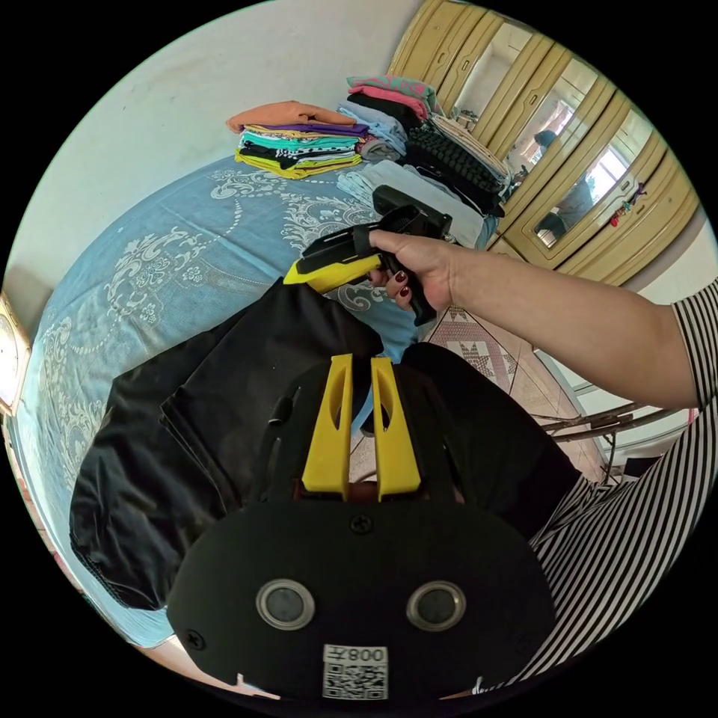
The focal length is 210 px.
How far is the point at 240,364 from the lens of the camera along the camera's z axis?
1.087 feet

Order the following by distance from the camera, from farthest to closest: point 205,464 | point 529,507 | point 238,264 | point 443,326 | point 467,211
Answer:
1. point 443,326
2. point 467,211
3. point 238,264
4. point 205,464
5. point 529,507

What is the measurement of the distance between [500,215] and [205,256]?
145.6 centimetres

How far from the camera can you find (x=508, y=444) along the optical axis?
280 millimetres

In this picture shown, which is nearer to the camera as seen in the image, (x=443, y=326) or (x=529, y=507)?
(x=529, y=507)

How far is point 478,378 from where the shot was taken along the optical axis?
0.365 m

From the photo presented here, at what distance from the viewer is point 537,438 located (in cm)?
28.1

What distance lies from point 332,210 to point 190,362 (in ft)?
1.953

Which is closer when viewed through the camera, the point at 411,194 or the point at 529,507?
the point at 529,507

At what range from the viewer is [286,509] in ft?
0.163

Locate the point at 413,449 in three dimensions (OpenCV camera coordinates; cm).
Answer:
(1.9, 3.1, 7.3)

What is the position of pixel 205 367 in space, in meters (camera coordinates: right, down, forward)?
(-0.280, 0.002, 0.311)

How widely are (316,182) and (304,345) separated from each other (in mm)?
727

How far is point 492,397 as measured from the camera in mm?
334

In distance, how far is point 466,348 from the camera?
4.616ft

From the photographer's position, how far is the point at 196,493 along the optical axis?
24.9 centimetres

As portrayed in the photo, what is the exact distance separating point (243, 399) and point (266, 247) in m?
0.389

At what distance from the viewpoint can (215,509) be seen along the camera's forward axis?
250mm

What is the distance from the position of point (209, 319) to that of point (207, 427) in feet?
0.738

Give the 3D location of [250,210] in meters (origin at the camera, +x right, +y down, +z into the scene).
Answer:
(-0.357, -0.492, 0.498)

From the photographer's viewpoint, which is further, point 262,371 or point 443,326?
point 443,326

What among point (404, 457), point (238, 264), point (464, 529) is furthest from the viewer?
point (238, 264)

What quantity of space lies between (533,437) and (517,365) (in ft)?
5.410
